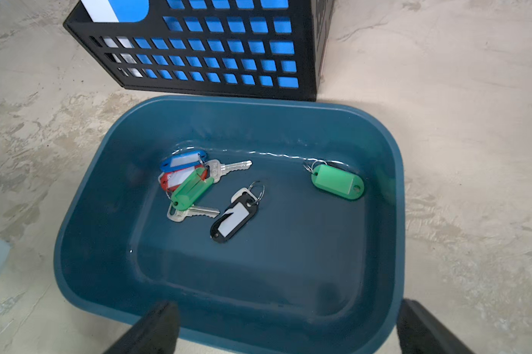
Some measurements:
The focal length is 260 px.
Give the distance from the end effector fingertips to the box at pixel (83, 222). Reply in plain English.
Distance is 20.0 centimetres.
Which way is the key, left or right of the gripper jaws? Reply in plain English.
Left, that's it.
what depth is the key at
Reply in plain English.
It's roughly 24.3 centimetres from the lens.
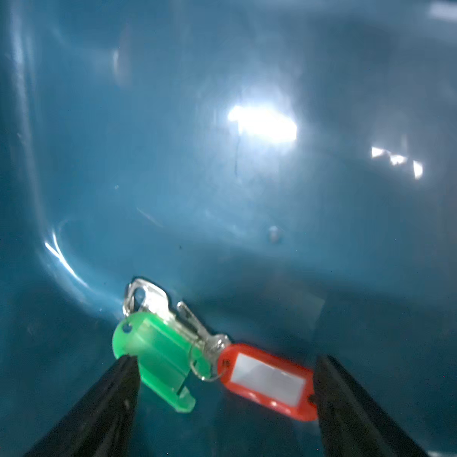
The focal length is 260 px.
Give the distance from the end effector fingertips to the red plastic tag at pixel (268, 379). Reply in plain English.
Distance is 2.3 centimetres.
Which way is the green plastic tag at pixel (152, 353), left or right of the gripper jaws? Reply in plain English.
Left, that's it.
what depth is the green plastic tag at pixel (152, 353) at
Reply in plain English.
It's roughly 10.7 centimetres from the lens.
